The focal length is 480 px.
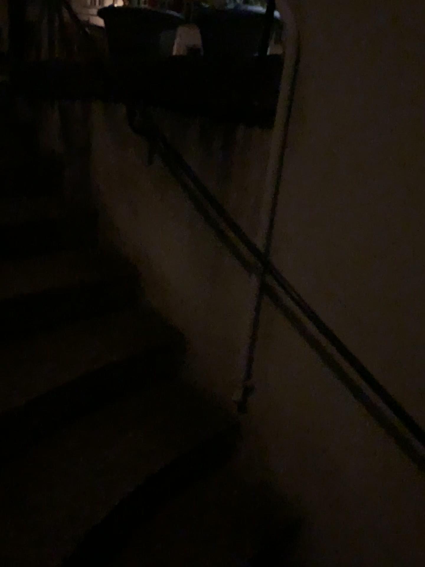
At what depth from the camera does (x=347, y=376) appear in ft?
4.36

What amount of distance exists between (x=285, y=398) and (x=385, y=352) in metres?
0.41

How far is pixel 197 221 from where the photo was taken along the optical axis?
67.1 inches

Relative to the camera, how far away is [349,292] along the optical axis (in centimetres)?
129

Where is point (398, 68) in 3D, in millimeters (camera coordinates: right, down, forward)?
(432, -482, 1101)

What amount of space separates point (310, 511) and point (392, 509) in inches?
12.1

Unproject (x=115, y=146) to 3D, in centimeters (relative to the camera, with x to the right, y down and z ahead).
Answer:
(-41, -55, 200)

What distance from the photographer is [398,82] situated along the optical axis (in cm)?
111

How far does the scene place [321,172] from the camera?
1.30 m

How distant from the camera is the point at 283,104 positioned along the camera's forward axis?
134 cm

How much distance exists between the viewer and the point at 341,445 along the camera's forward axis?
139cm

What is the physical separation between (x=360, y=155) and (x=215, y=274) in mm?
677

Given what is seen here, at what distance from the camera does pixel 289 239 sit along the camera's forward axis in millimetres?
1412

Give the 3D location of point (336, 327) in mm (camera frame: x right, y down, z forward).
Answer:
(353, 143, 1347)

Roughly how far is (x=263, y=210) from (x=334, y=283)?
317mm

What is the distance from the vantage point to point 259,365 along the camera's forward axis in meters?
1.59

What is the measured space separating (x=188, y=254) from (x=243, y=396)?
1.80ft
